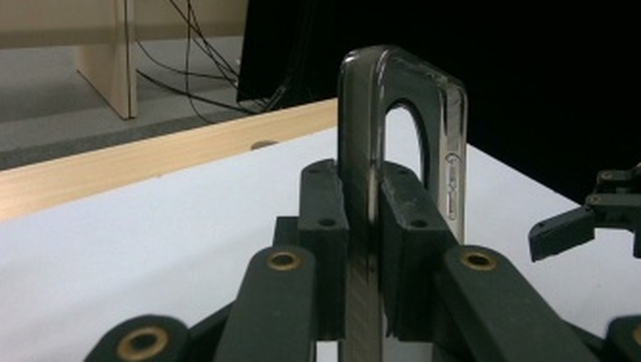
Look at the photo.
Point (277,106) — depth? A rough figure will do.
approximately 61 in
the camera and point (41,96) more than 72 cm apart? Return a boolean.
true
